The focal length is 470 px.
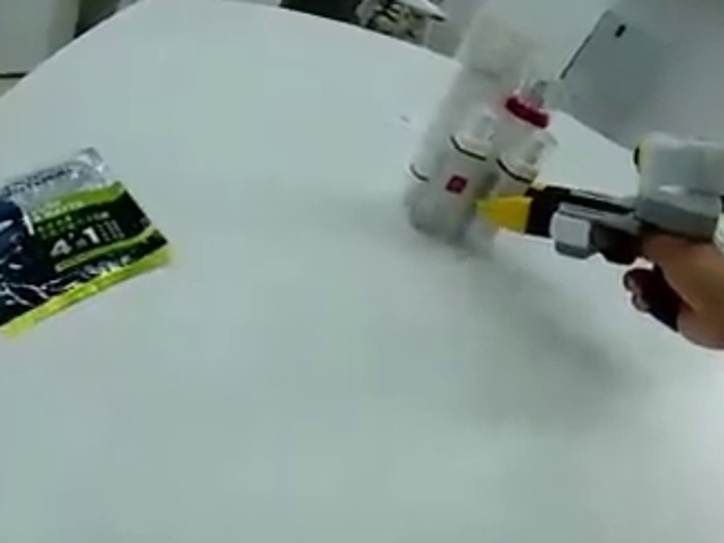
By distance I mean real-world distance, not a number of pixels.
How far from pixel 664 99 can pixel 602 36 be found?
82.7cm

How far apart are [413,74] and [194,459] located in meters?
0.78

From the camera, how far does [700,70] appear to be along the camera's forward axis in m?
2.25

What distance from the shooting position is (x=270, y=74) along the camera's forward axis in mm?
575

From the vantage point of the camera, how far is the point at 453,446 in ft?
0.80

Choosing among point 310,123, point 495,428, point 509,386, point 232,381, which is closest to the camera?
point 232,381

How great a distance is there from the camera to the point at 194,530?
0.546ft

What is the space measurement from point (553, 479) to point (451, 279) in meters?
0.17

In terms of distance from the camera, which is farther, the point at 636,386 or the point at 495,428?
the point at 636,386

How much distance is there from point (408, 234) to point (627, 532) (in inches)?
11.06

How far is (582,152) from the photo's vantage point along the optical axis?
913mm

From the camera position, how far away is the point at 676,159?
0.26 meters

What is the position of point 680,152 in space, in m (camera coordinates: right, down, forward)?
(0.206, -0.094, 0.259)

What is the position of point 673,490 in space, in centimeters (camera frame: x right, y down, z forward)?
(24.3, 15.8, 27.7)

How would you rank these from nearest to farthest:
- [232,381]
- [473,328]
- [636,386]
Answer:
[232,381] → [473,328] → [636,386]

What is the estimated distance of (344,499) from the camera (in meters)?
0.20

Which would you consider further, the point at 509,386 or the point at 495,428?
the point at 509,386

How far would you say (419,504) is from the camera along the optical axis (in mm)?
210

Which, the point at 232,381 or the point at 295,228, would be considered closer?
the point at 232,381

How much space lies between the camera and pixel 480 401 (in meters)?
0.28

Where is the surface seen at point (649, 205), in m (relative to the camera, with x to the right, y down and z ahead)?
(0.192, -0.056, 0.279)

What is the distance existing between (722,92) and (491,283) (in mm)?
2910

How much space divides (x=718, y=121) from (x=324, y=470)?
3.04 m
